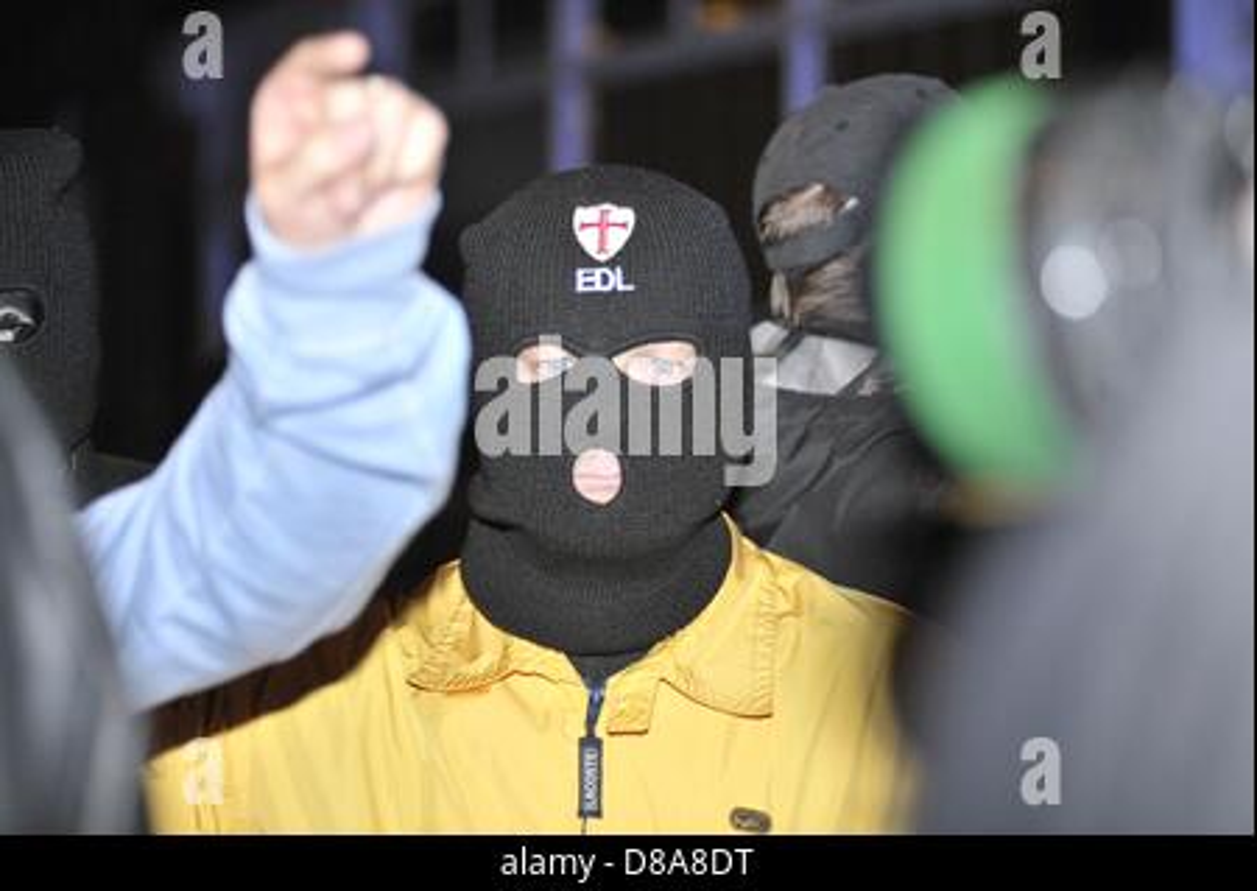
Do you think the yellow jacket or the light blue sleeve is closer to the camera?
the light blue sleeve
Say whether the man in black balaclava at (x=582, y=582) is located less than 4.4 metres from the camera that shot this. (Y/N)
Y
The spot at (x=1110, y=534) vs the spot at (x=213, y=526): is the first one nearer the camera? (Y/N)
Y
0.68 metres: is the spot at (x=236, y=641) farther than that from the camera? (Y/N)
Y
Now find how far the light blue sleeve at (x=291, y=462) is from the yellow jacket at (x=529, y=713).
0.4 metres
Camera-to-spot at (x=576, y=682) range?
1.7 metres
